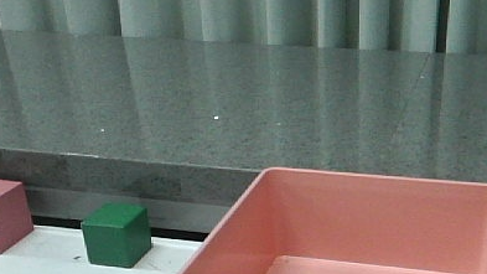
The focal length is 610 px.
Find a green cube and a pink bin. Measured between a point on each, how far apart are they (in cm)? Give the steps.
Green cube: at (118, 237), depth ≈ 62.5 cm
Pink bin: at (312, 247), depth ≈ 63.8 cm
Offset across the image ≈ 19.8 cm
Depth offset = 63.8 - 62.5 = 1.3 cm
Straight-line distance = √(offset across the image² + depth offset²) = √(19.8² + 1.3²) = 19.8 cm
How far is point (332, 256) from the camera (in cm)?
63.8
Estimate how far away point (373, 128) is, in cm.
76.0
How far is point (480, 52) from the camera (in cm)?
116.4
